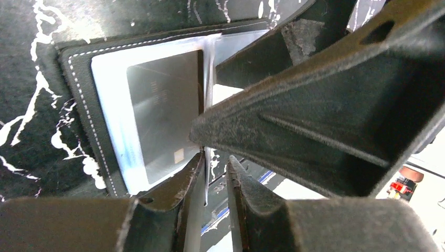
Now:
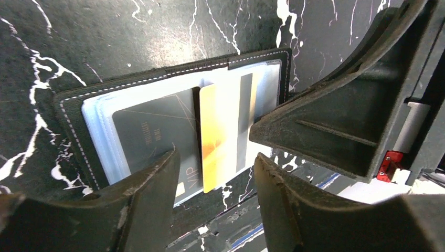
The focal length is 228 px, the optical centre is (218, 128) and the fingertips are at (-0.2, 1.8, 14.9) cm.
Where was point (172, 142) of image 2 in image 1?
[177, 105]
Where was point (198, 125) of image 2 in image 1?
[200, 89]
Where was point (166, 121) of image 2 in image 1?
[173, 82]
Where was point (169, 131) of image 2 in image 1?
[175, 93]
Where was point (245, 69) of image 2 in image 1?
[236, 36]
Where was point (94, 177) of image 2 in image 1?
[100, 148]
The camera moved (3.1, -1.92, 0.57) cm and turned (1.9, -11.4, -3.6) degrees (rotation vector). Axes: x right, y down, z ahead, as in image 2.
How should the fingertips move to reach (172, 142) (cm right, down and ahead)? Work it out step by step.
In image 1: (177, 105)
Lens distortion: small
Corrected for the turn = (177, 105) rotated by (-1.9, 11.4, 3.6) degrees = (224, 112)
Shift in x = 224 - 172 = 52 px
Pixels from centre = 224 - 218 = 6 px
Depth = (focal length * move right - pixels from centre * move ahead) / shift = (228 * 3.1 - 6 * 0.57) / 52 = (706.8 - 3.42) / 52 = 703.38 / 52 = 13.5 cm
Right of the camera = (x - centre x) * depth / focal length = (172 - 218) * 13.5 / 228 = -2.7 cm
Down from the camera = (y - centre y) * depth / focal length = (142 - 128) * 13.5 / 228 = 0.8 cm
Offset = (right, down, depth) - fingertips = (-2.7, 0.8, 13.5) - (-0.2, 1.8, 14.9) = (-2.5, -1.0, -1.4) cm
Is that point where the fingertips would close? maybe
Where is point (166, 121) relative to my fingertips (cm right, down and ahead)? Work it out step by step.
In image 1: (173, 82)
Lens distortion: small
Corrected for the turn = (173, 82) rotated by (-1.9, 11.4, 3.6) degrees = (222, 89)
Shift in x = 222 - 166 = 56 px
Pixels from centre = 222 - 218 = 4 px
Depth = (focal length * move right - pixels from centre * move ahead) / shift = (228 * 3.1 - 4 * 0.57) / 56 = (706.8 - 2.28) / 56 = 704.52 / 56 = 12.6 cm
Right of the camera = (x - centre x) * depth / focal length = (166 - 218) * 12.6 / 228 = -2.9 cm
Down from the camera = (y - centre y) * depth / focal length = (121 - 128) * 12.6 / 228 = -0.4 cm
Offset = (right, down, depth) - fingertips = (-2.9, -0.4, 12.6) - (-0.2, 1.8, 14.9) = (-2.7, -2.2, -2.3) cm
Is that point where the fingertips would close? no
